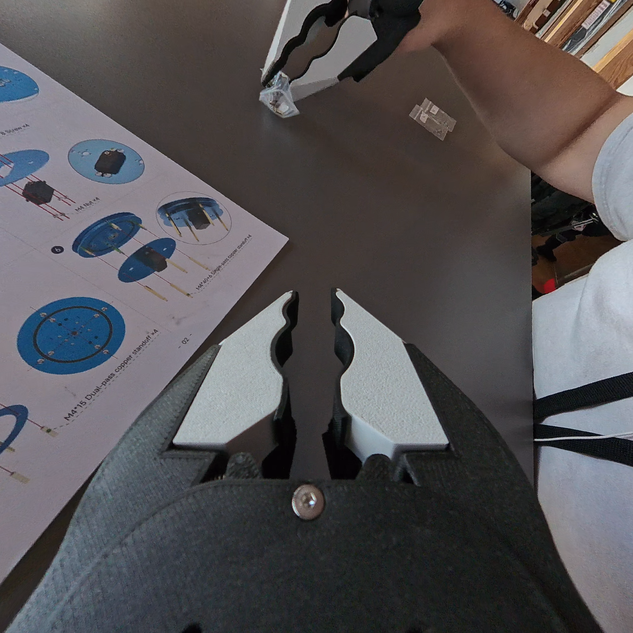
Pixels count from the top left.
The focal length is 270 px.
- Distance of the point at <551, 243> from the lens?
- approx. 283.8 centimetres
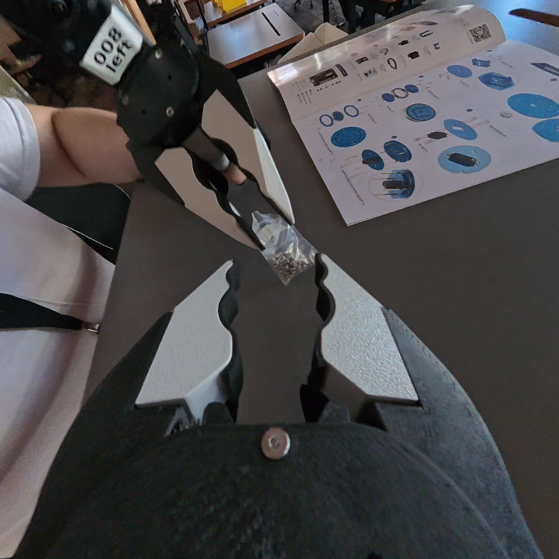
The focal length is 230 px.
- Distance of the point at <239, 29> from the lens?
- approx. 222.5 centimetres
